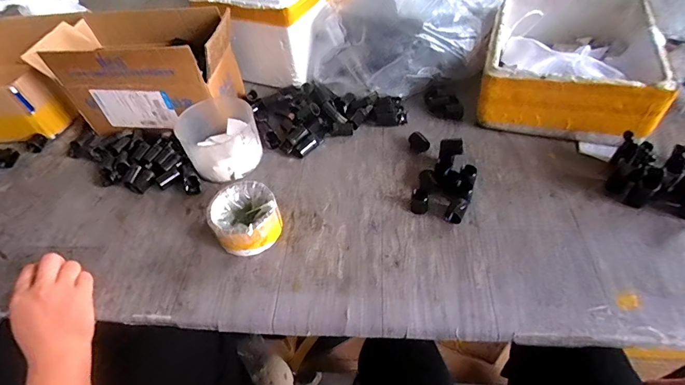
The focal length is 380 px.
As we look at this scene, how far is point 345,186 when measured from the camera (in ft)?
1.818

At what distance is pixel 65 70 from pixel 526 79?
2.201 feet

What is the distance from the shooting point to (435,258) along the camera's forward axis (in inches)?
18.16

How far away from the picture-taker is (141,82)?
22.93 inches

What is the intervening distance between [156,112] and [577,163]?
65.0 cm

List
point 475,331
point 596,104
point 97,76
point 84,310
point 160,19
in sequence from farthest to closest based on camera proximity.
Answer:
point 160,19 > point 97,76 > point 596,104 > point 84,310 > point 475,331

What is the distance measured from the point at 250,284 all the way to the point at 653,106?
0.554 meters

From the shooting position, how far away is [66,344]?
0.421 m

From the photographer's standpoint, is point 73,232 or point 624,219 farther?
point 73,232

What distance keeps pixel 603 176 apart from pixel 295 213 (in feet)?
1.392

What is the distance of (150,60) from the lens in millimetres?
549

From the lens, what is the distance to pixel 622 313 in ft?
1.301

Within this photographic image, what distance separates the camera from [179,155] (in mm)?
595

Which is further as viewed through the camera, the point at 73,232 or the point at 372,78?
the point at 372,78

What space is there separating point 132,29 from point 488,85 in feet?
1.924

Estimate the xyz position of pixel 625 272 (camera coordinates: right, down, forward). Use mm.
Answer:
(317, 89, 425)

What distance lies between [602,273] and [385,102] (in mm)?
385

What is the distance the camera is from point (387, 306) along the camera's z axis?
16.83 inches

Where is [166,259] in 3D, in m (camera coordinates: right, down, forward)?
(-0.229, 0.087, 0.494)

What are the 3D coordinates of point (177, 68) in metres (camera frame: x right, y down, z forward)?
(-0.241, -0.182, 0.555)

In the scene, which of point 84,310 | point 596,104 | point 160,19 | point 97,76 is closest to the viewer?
point 84,310

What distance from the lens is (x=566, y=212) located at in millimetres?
488

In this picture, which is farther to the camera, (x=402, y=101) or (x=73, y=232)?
(x=402, y=101)
